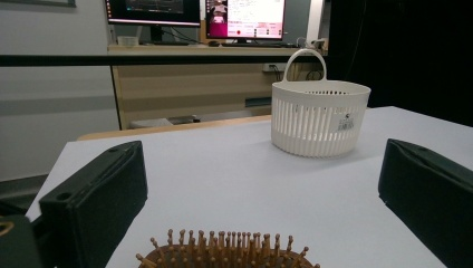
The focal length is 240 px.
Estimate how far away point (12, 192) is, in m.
1.248
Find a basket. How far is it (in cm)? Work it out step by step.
Location: (319, 107)
Edge pixels: (272, 93), (361, 117)
Apparent span = √((361 - 272)² + (117 - 93)²) = 92 px
Physical span ≈ 14.1 cm
Depth = focal length × physical span / apparent span = 240 × 14.1 / 92 = 36.8 cm
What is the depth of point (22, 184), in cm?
127.1
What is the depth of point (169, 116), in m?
1.516
